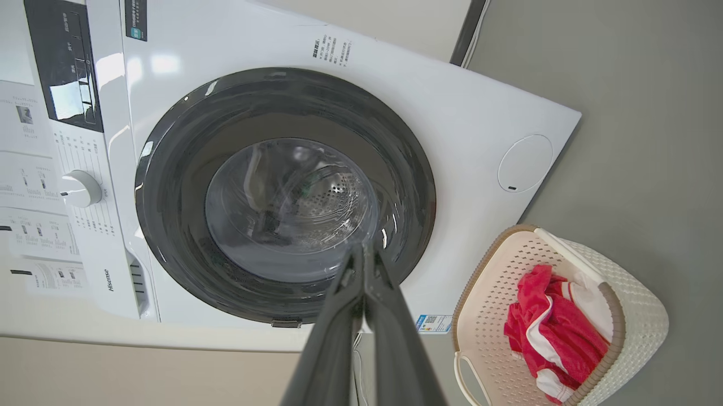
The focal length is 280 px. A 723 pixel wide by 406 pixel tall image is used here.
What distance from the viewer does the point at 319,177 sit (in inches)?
18.86

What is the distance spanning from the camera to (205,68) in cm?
33.7

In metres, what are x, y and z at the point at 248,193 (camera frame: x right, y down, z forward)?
(-0.187, -0.016, 0.470)

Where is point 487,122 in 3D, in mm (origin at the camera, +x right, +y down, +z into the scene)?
(194, -123, 417)

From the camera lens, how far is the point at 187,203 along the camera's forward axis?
16.61 inches

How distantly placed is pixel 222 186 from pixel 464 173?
0.391 metres

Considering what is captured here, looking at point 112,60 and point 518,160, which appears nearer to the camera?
point 112,60

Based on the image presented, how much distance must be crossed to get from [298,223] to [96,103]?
332 mm

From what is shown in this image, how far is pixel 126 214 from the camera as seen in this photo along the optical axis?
1.396ft

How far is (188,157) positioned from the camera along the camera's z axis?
378mm

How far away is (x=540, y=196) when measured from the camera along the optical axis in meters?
0.496

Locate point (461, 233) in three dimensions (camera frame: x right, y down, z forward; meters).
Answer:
(0.194, 0.058, 0.525)

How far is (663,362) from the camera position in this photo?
28.8 cm

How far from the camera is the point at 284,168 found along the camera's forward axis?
458 mm

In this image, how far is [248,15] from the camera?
0.314 m

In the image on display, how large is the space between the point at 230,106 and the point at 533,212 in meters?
0.532

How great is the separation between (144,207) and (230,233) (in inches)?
5.39

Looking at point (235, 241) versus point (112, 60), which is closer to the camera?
point (112, 60)

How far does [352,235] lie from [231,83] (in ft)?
1.042

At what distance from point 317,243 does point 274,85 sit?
303 mm
